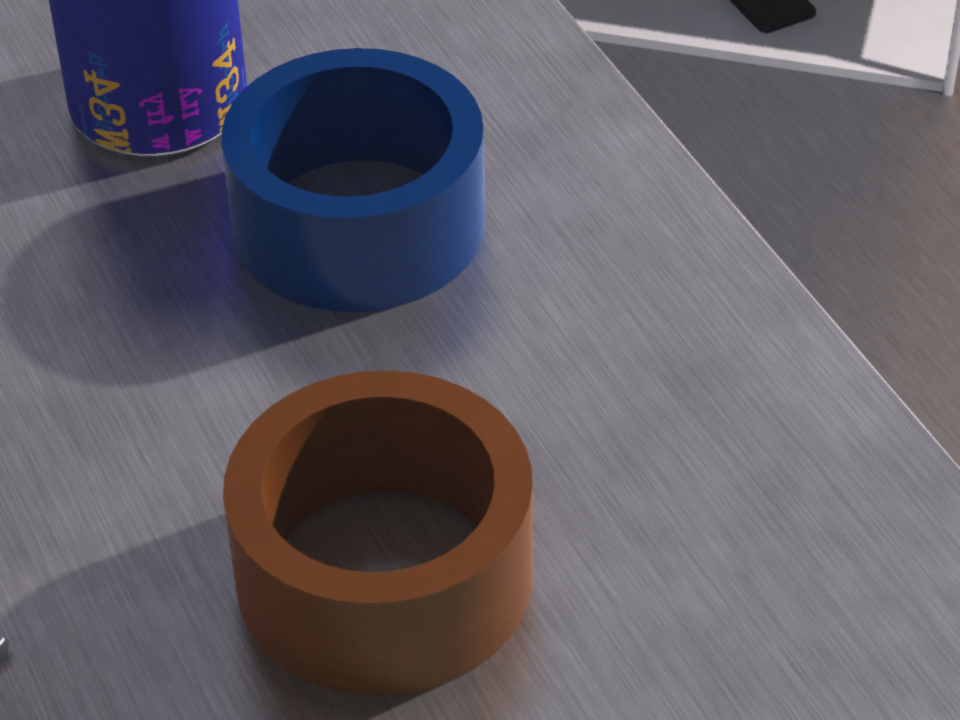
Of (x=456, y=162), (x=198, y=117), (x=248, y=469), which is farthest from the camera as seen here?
(x=198, y=117)

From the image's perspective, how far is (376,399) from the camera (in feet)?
2.610

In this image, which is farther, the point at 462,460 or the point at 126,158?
the point at 126,158

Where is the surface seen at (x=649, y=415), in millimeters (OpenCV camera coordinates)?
(61, 20, 853)

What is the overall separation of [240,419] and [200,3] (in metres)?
0.170

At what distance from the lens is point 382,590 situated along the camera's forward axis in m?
0.737

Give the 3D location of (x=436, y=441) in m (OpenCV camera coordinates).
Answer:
(-0.015, 0.028, 0.804)

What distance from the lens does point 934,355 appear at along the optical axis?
2.150 m

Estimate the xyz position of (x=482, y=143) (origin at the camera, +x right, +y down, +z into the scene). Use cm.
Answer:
(0.1, -8.2, 89.1)

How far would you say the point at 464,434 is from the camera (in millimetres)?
790

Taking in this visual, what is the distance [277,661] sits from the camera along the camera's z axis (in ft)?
2.546

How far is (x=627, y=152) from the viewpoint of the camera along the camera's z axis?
95.4cm

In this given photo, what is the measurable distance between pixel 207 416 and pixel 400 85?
6.23 inches

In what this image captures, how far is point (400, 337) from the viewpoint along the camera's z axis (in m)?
0.882

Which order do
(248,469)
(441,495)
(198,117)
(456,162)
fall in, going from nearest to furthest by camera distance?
1. (248,469)
2. (441,495)
3. (456,162)
4. (198,117)

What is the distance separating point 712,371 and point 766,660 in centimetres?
13.2

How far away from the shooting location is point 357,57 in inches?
36.34

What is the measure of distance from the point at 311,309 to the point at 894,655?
10.22 inches

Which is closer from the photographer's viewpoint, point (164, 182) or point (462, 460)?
point (462, 460)

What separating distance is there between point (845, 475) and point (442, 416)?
148mm

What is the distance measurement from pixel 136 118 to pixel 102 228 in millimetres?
47

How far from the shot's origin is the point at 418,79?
2.995 feet
